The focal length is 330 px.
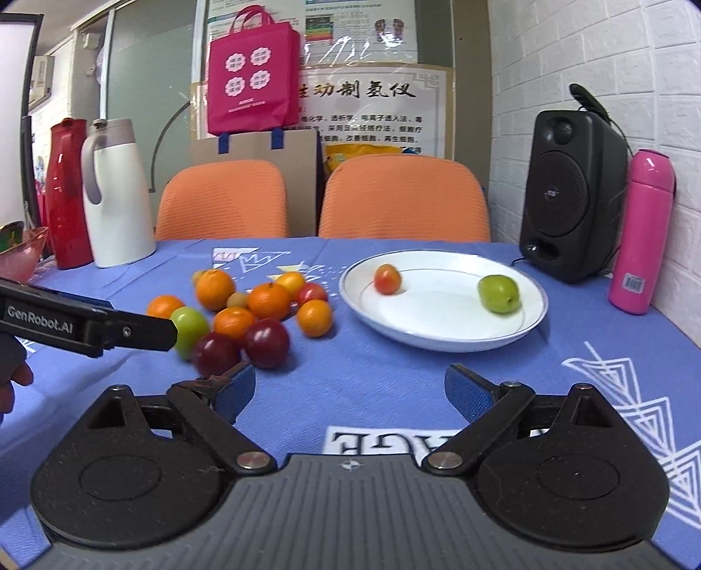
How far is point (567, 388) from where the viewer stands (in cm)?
20.3

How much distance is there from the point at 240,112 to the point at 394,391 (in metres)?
0.990

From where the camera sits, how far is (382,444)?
0.578ft

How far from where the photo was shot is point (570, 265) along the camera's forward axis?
1.199ft

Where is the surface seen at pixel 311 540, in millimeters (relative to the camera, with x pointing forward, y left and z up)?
(35, 6, -35)

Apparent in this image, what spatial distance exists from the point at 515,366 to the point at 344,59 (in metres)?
1.105

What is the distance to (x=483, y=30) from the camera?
2.687ft

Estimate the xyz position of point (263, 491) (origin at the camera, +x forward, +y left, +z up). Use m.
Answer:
(0.044, 0.014, -0.033)

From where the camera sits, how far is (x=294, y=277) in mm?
344

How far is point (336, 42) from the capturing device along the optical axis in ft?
2.974

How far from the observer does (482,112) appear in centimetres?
95.6

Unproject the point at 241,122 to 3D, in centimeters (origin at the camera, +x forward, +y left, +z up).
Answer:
(89.9, 35.3, 51.6)

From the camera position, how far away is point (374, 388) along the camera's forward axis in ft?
0.732

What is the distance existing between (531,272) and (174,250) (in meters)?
0.595

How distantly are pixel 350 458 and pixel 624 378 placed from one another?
28.2 cm

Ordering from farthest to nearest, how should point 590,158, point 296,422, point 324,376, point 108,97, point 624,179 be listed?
point 108,97
point 624,179
point 590,158
point 324,376
point 296,422

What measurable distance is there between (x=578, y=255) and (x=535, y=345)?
18.4cm

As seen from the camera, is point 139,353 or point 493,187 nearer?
point 139,353

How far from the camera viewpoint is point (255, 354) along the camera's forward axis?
22.9 cm

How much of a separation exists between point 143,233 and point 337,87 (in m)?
0.829

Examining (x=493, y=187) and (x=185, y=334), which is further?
(x=493, y=187)

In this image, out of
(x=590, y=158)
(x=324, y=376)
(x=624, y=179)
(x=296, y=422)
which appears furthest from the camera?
(x=624, y=179)

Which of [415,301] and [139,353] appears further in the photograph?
[415,301]
